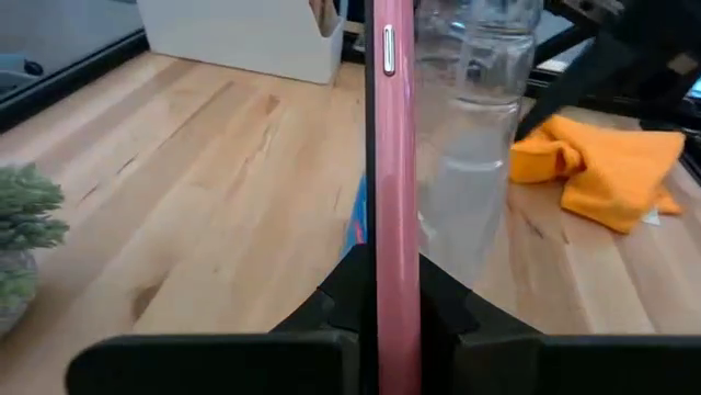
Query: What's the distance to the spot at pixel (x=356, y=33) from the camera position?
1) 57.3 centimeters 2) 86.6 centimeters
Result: 1) 57.3 centimeters
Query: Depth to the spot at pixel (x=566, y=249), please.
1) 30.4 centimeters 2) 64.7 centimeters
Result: 1) 30.4 centimeters
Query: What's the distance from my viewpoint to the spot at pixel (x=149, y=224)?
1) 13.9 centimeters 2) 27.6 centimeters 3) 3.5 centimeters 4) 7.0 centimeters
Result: 2) 27.6 centimeters
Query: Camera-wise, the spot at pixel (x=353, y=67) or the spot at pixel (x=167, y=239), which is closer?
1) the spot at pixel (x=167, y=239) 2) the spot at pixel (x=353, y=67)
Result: 1) the spot at pixel (x=167, y=239)
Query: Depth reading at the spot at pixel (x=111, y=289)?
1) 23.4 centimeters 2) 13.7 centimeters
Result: 1) 23.4 centimeters
